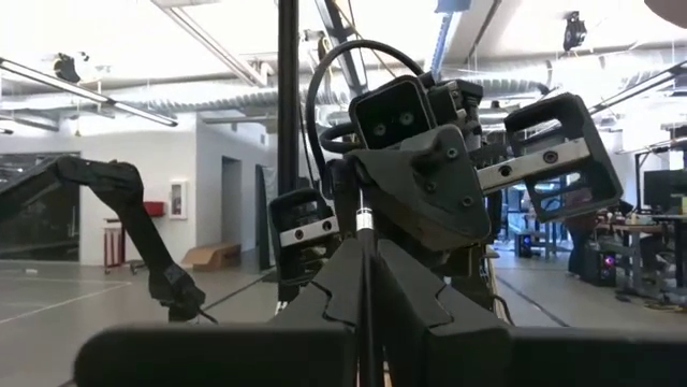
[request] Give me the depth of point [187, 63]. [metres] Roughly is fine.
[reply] Point [187, 63] sits about 4.46 m away.
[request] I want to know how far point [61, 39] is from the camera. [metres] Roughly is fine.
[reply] The camera is 3.94 m from point [61, 39].
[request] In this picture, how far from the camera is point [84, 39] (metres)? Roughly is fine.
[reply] About 3.94 m.
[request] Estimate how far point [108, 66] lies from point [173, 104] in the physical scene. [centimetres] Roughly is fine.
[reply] Roughly 88 cm.
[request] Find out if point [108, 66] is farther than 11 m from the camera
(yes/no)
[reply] no
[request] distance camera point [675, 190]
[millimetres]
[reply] About 3547 mm.
